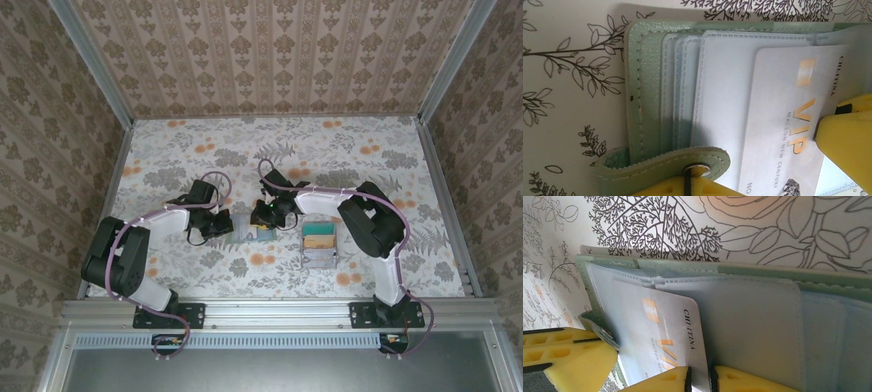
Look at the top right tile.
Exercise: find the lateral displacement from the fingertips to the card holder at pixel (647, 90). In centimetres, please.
1.3 to the left
